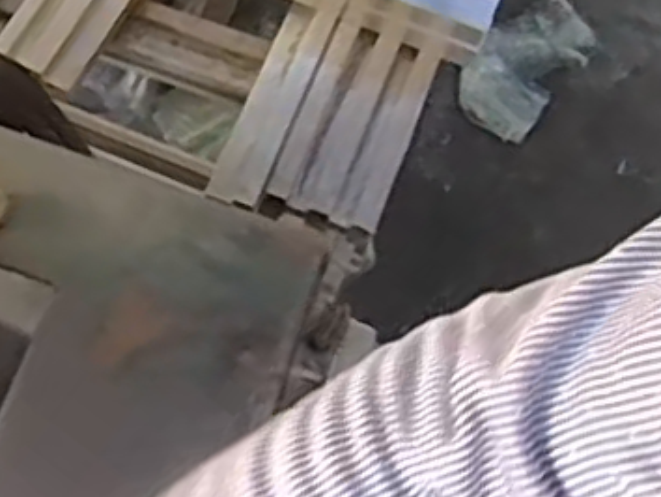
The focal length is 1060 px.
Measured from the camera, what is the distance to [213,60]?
968 millimetres

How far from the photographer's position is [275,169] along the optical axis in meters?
0.913

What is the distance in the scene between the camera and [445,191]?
156.4 centimetres

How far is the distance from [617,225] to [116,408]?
116.5cm

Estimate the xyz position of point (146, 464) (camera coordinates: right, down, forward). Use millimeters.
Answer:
(-111, 129, 640)

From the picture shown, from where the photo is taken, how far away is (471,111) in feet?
5.252

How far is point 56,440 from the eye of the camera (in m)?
0.639

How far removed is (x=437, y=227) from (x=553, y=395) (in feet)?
3.996

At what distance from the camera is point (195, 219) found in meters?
0.694

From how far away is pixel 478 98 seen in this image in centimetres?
160.4

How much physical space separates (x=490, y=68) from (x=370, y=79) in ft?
2.324

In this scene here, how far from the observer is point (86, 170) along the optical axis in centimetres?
69.2

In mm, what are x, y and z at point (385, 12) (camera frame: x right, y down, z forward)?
(48, -210, 942)

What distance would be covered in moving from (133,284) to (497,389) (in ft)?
1.235

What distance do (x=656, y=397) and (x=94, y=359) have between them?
427 mm

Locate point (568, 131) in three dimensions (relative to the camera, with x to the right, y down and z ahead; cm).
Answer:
(35.5, -17.8, 163.9)

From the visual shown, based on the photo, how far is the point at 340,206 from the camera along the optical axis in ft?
2.963
